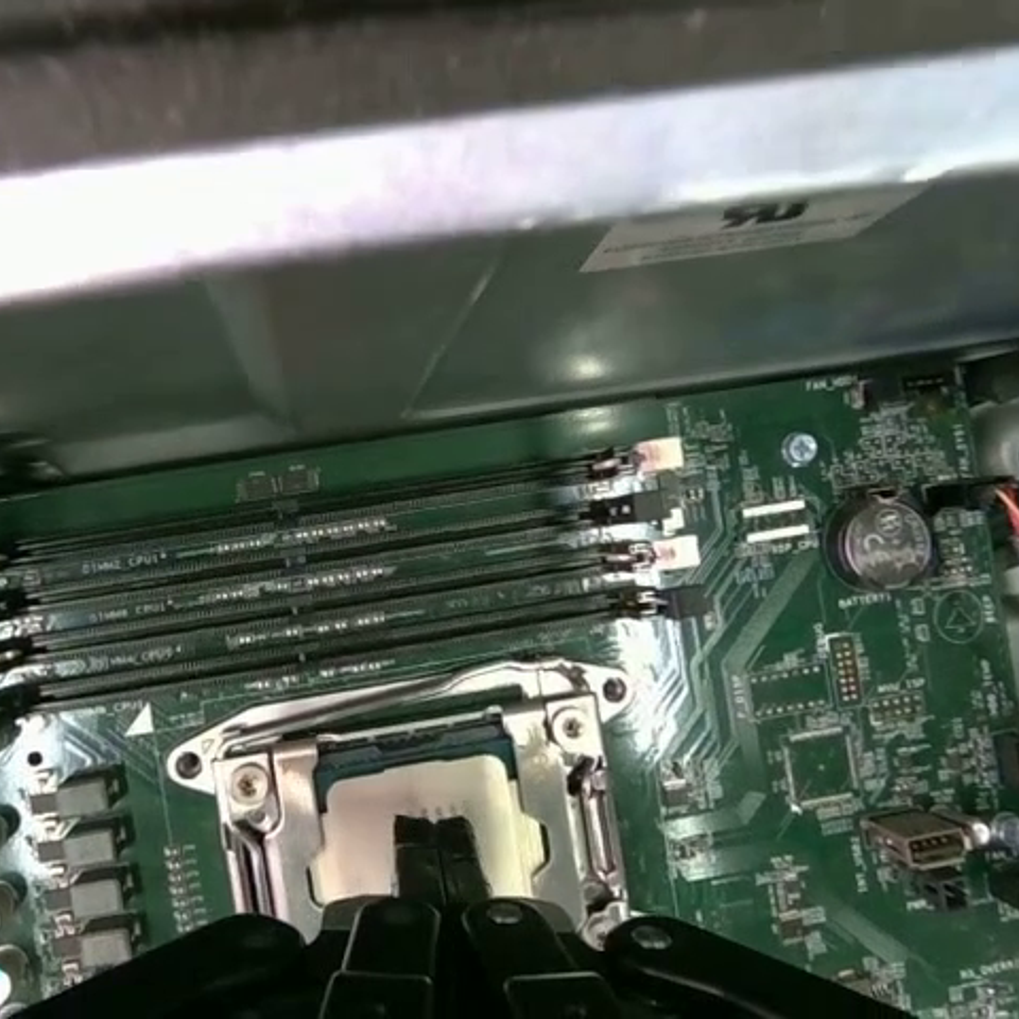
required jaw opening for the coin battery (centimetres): 2.3
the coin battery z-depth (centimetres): 18.7
